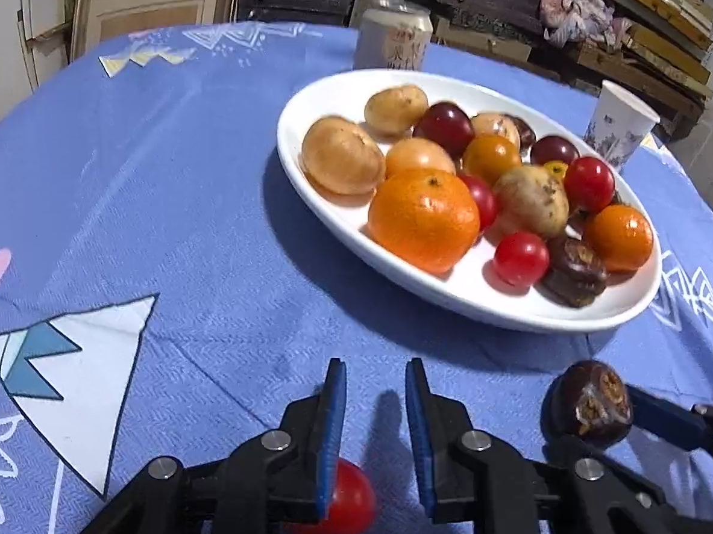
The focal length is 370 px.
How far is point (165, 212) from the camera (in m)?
0.178
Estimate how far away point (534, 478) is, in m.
0.065
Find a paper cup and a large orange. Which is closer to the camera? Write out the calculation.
Paper cup: pixel (622, 120), depth ≈ 28.2 cm
Large orange: pixel (425, 218), depth ≈ 14.2 cm
Comparison: 14.2 < 28.2
Closer: large orange
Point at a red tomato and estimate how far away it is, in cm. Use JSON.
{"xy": [351, 515], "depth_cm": 9.1}
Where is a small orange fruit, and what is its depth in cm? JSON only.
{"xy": [619, 232], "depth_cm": 17.3}
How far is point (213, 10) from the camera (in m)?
0.857
